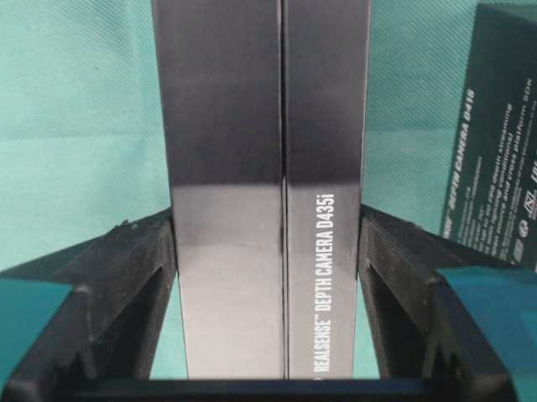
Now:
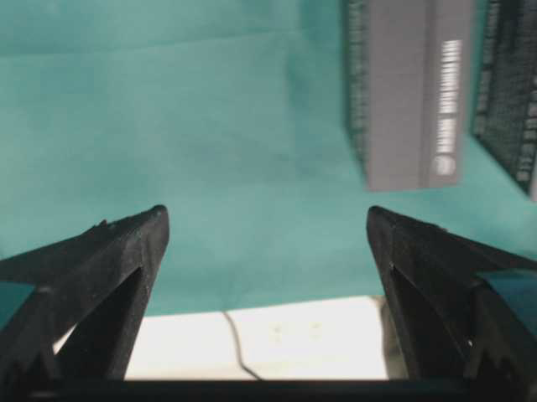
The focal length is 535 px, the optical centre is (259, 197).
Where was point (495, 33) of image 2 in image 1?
[462, 167]
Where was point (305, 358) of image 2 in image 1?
out of view
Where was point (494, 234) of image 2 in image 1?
out of view
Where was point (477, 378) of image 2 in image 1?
on the gripper
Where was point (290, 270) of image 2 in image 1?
out of view
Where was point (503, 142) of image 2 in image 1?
hidden
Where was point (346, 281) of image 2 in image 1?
out of view
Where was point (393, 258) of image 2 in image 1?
on the gripper
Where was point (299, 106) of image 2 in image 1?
hidden
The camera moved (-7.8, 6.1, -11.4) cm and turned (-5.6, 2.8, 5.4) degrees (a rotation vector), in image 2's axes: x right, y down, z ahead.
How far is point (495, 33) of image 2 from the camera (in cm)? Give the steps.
Same point in image 1: (462, 167)
Lens distortion: small
With the camera's turn undone = (462, 167) rotated by (5.6, -2.8, -5.4) degrees = (429, 97)
Parallax in x = 429 − 495 = -66 px
Pixels from centre = 429 − 259 = 170 px
Depth = (focal length × move right − pixels from centre × move ahead) ÷ parallax = (535 × (-7.8) − 170 × (-11.4)) ÷ (-66) = (-4173 − (-1938)) ÷ (-66) = -2235 ÷ (-66) = 33.9 cm
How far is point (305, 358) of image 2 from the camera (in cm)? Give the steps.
Same point in image 1: out of view, so can't triangulate
Estimated depth ≈ 49.0 cm
